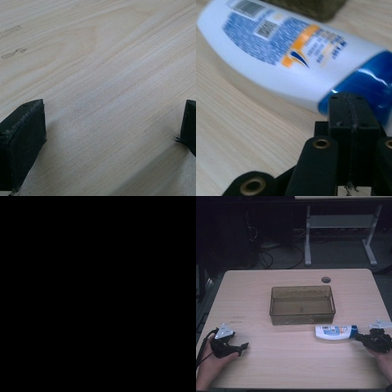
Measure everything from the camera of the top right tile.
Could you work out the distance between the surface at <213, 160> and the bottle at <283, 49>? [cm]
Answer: 8.6 centimeters
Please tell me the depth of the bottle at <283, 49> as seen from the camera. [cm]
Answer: 13.7 centimeters
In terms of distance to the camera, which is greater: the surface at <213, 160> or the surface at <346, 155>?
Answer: The surface at <213, 160>
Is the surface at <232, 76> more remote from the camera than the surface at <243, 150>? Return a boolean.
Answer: True
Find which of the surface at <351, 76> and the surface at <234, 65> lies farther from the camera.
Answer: The surface at <234, 65>
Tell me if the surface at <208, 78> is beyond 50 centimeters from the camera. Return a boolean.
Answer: False
